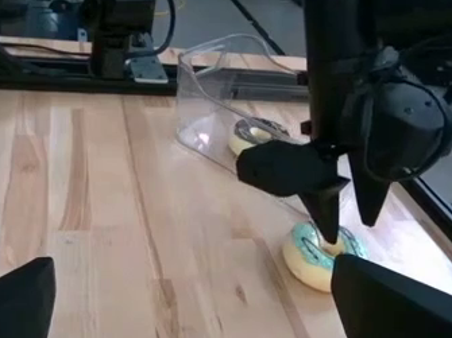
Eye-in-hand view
How far away is the donut at pixel <311, 253> from the hand's fingertips?
A) 33.1 centimeters
B) 15.5 centimeters
C) 3.4 centimeters
D) 7.3 centimeters
-> A
